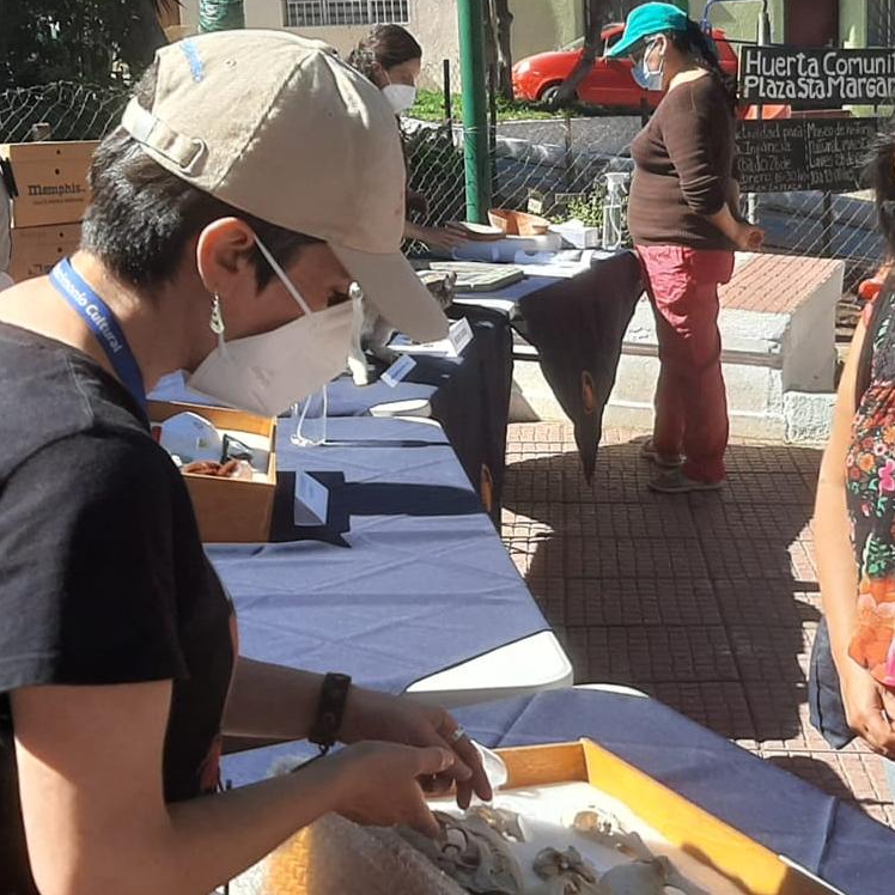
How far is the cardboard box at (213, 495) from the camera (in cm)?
278.3
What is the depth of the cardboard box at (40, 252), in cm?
600.8
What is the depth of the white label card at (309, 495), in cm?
299.6
